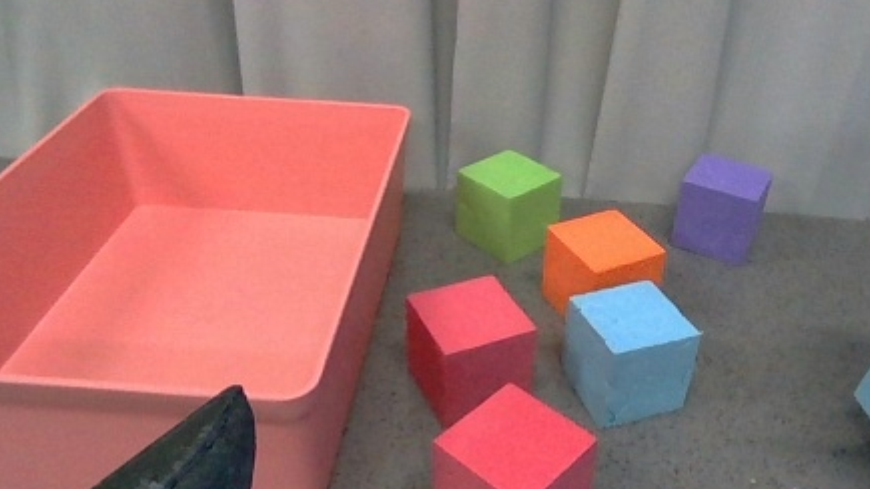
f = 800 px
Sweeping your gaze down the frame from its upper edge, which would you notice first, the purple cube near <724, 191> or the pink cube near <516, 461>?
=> the purple cube
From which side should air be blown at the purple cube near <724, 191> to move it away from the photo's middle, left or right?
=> left
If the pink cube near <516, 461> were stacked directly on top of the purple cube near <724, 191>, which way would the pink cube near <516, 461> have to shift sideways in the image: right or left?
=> right
